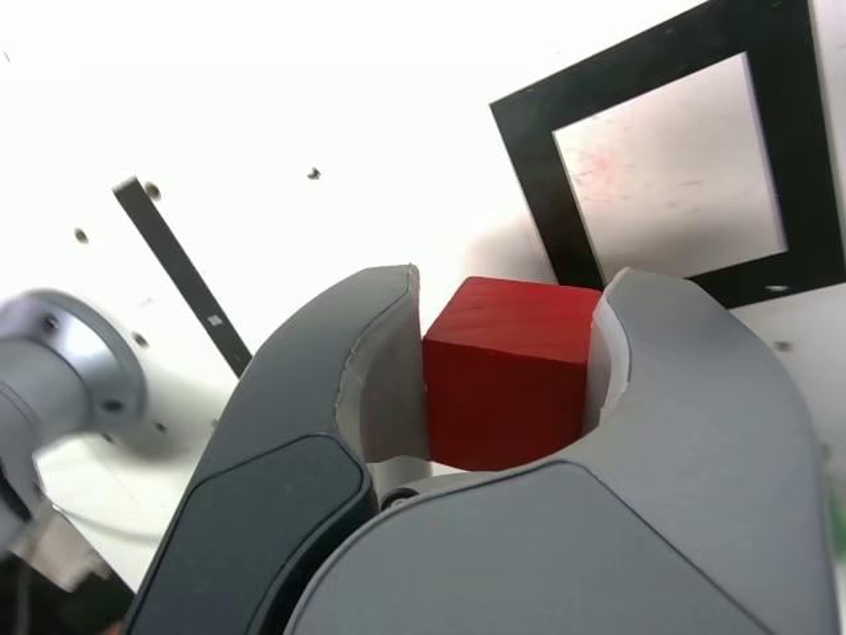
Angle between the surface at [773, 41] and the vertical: 90°
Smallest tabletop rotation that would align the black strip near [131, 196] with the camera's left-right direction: 63°
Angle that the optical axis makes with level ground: 57°
